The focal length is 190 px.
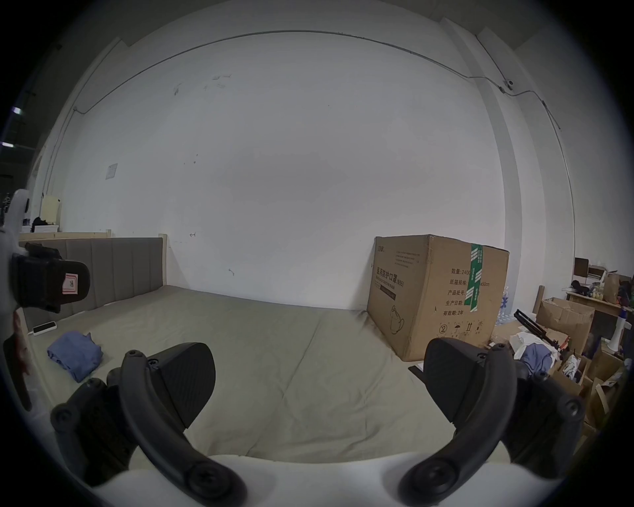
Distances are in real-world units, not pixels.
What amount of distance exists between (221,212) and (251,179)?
0.974 feet

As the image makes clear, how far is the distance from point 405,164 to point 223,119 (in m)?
1.418

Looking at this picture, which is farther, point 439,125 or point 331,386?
point 439,125

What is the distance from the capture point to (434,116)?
1.112 m

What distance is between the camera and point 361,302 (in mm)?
1205

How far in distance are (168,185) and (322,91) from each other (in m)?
1.403

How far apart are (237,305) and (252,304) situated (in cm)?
9.9

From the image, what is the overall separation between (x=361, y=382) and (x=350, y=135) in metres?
1.385

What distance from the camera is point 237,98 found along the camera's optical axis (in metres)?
1.082

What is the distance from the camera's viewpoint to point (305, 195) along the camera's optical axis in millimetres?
1154

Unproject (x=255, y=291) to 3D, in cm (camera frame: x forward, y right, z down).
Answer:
(118.0, -40.4, 25.1)

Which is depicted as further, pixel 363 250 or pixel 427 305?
pixel 363 250

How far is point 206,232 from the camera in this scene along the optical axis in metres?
1.149

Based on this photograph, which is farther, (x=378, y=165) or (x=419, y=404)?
(x=378, y=165)

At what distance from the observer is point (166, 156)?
1.092 meters

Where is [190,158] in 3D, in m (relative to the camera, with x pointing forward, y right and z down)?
(1.106, -0.965, -0.732)

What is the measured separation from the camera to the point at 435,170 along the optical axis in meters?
1.148

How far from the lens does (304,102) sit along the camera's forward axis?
110.4 centimetres

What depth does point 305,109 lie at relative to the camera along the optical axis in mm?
1109

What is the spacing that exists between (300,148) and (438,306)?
3.926 feet

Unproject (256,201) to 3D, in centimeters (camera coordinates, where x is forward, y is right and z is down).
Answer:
(114.8, -39.1, -34.0)

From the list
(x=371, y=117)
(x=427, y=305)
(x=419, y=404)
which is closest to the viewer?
(x=419, y=404)

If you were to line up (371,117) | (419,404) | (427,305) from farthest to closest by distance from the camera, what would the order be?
(371,117), (427,305), (419,404)
